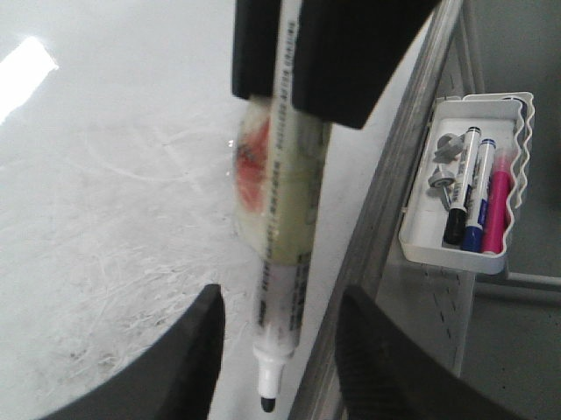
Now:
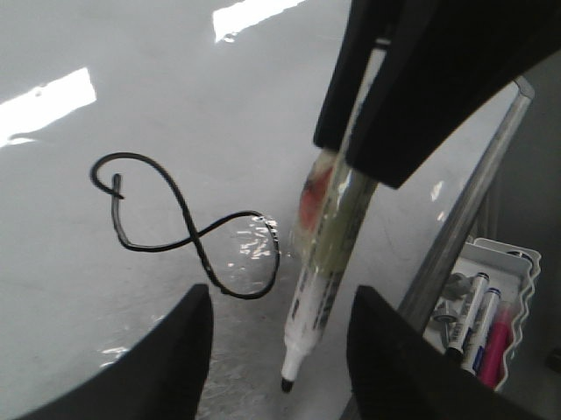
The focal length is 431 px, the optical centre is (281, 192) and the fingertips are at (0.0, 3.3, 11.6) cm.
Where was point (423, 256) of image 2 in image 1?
[393, 115]
